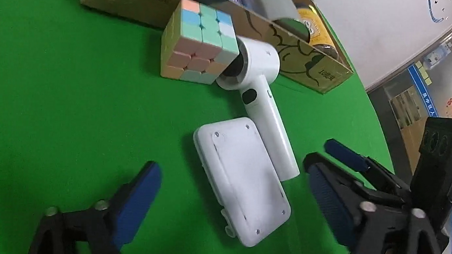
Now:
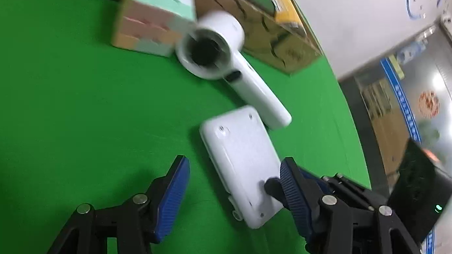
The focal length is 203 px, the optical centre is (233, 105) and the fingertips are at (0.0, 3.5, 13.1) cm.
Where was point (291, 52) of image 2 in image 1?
[324, 71]
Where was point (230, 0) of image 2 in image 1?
[267, 27]
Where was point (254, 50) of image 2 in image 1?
[290, 72]
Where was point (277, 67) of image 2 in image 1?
[311, 86]
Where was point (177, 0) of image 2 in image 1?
[219, 32]
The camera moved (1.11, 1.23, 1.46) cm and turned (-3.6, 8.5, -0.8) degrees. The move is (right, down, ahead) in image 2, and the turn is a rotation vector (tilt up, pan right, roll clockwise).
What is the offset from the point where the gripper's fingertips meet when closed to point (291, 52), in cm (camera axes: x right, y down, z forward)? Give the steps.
Match in image 1: (324, 71)
Lens distortion: small
Corrected for the turn = (324, 71) rotated by (3.6, -8.5, 0.8) degrees = (291, 61)
Parallax in y = 61 - 52 = 9 px, too small to triangulate
Estimated depth: about 29.4 cm
Right of the camera: about 9.0 cm
Down from the camera: about -8.2 cm
From the fingertips = (right, down, depth) - fingertips = (9.0, -8.2, 29.4) - (0.0, 3.5, 13.1) = (9.0, -11.7, 16.3) cm
Between the fingers? no
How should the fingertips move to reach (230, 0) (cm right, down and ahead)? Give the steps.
Match in image 1: (267, 27)
Lens distortion: too large to triangulate
Estimated depth: about 19.1 cm
Right of the camera: about -0.3 cm
Down from the camera: about -11.0 cm
From the fingertips = (right, down, depth) - fingertips = (-0.3, -11.0, 19.1) - (0.0, 3.5, 13.1) = (-0.3, -14.5, 6.0) cm
Between the fingers? no
